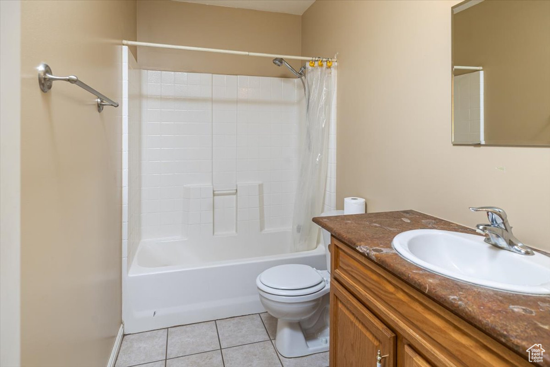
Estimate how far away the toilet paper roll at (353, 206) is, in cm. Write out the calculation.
Edge pixels: (343, 205), (366, 205)
Physical size ≈ 13.8 cm
Size in the image = 366 − 343 = 23 px
Focal length ≈ 300 px
Depth = focal length × physical size ÷ size in the image = 300 × 13.8 ÷ 23 = 180.0 cm
